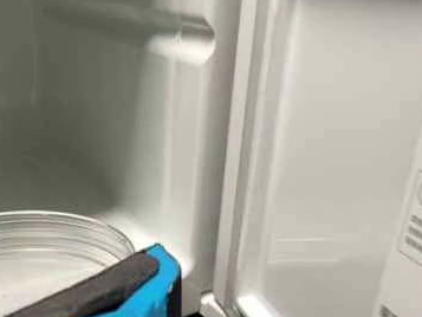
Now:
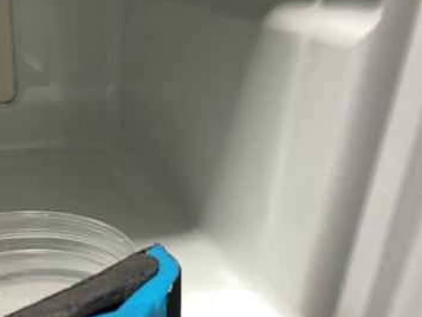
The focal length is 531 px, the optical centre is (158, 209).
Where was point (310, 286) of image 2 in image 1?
[196, 236]
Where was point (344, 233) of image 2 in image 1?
[213, 195]
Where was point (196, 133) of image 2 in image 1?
[108, 130]
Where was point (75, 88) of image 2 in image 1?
[1, 97]
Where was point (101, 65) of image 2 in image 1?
[22, 76]
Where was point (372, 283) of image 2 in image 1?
[231, 226]
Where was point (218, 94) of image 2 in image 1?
[120, 98]
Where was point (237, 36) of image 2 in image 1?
[129, 55]
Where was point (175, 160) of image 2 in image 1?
[94, 152]
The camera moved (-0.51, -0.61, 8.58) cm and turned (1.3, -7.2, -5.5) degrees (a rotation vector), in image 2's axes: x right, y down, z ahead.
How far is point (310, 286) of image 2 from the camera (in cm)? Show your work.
In image 1: (196, 236)
Lens distortion: small
With the camera's turn undone = (196, 236) rotated by (-1.3, 7.2, 5.5) degrees = (261, 255)
Parallax in x = 261 - 310 = -49 px
Pixels from centre = 261 - 158 = 103 px
Depth = (focal length * move right - pixels from centre * move ahead) / parallax = (531 * (-0.51) - 103 * 8.58) / (-49) = (-270.81 - 883.74) / (-49) = -1154.55 / (-49) = 23.6 cm
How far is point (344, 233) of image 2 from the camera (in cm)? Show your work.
In image 1: (213, 195)
Lens distortion: small
With the camera's turn undone = (213, 195) rotated by (-1.3, 7.2, 5.5) degrees = (282, 216)
Parallax in x = 282 - 344 = -62 px
Pixels from centre = 282 - 158 = 124 px
Depth = (focal length * move right - pixels from centre * move ahead) / parallax = (531 * (-0.51) - 124 * 8.58) / (-62) = (-270.81 - 1063.92) / (-62) = -1334.73 / (-62) = 21.5 cm
